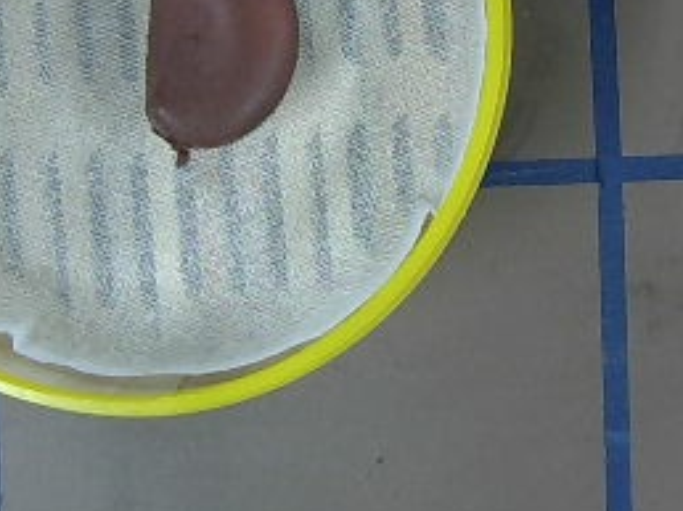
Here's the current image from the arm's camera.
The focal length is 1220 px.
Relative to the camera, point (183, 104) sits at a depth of 0.417 m.
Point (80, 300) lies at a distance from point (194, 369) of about 0.054 m.
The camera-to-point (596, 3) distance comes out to 0.456 m.
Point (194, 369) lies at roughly 0.423 m from the camera.
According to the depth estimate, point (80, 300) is 0.449 m from the camera.
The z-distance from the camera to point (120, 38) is 0.451 m.
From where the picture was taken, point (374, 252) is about 0.443 m away.
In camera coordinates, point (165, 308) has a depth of 0.451 m.
